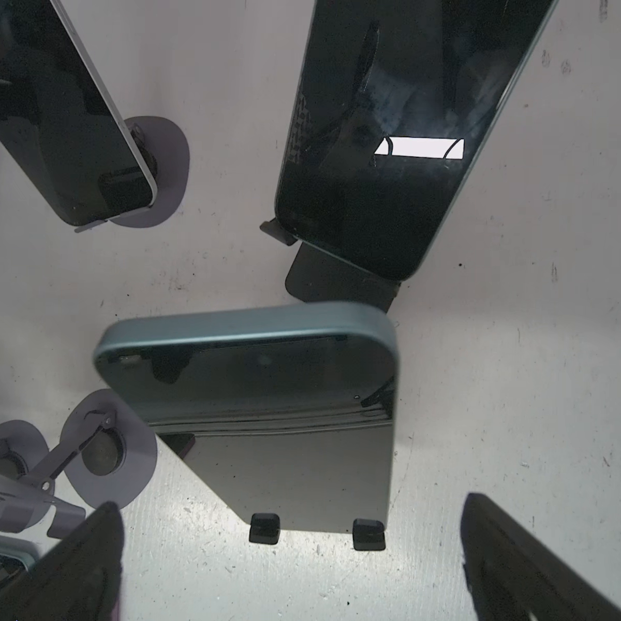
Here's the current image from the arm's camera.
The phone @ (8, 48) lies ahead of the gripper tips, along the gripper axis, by 0.15 meters.
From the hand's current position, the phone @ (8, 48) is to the left.
